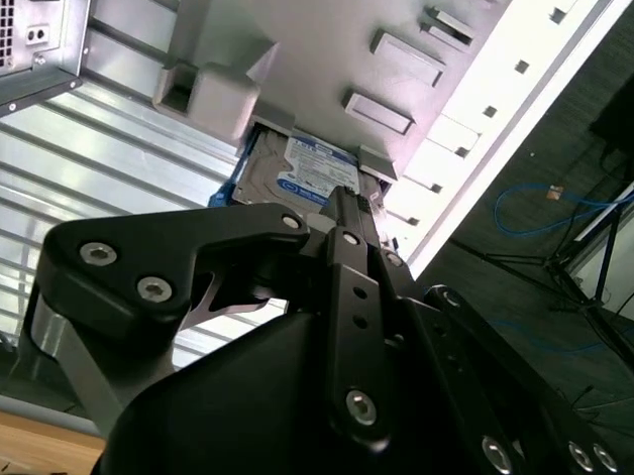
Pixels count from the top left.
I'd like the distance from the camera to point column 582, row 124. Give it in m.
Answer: 1.136 m
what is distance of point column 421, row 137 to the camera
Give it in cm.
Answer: 33.9 cm
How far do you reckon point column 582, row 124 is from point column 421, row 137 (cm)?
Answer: 107.2 cm
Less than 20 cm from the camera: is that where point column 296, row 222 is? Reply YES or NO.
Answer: YES
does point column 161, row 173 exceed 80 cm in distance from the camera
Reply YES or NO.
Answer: NO
